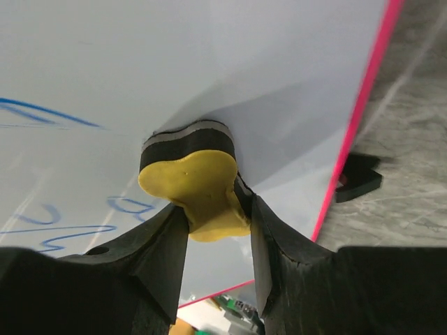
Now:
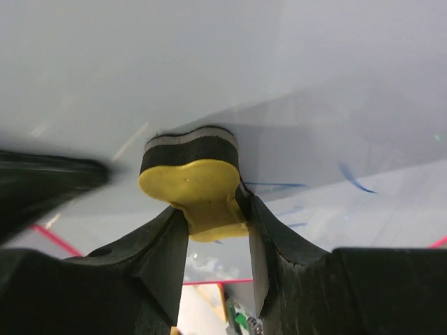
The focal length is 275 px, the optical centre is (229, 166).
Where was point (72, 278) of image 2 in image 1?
on the gripper
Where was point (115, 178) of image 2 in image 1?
moved
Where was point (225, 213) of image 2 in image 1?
moved
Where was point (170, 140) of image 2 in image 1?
moved
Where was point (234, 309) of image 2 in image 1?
[224, 298]
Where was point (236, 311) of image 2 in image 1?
[227, 299]
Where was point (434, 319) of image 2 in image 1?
on the gripper
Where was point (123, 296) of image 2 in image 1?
on the gripper
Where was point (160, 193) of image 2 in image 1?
moved
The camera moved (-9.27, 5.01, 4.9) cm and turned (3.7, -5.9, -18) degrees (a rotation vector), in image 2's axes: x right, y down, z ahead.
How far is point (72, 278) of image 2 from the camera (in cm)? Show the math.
In image 1: it moves with the camera, so can't triangulate
Depth ≈ 4.5 cm
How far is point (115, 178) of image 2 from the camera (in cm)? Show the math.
In image 1: it moved, so can't triangulate
Depth ≈ 13.5 cm
